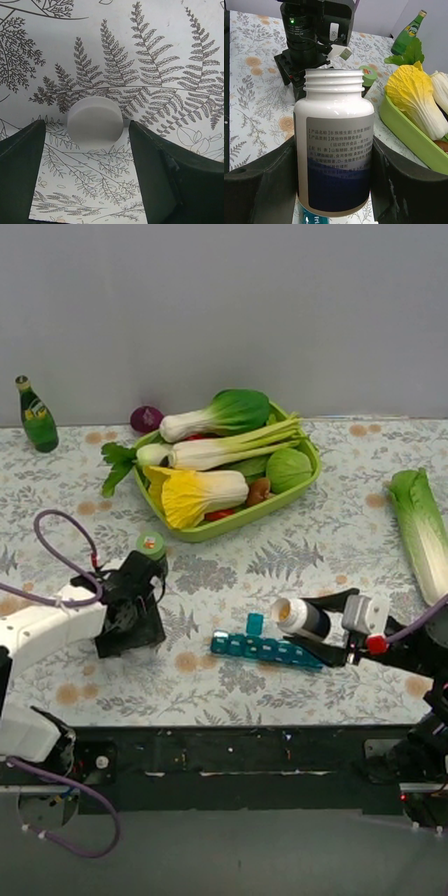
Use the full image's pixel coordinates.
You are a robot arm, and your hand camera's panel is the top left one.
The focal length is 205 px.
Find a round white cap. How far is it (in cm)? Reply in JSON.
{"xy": [95, 120], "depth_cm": 13.7}
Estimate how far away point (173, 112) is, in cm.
14.8
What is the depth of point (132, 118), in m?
0.150
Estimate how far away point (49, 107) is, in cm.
14.3
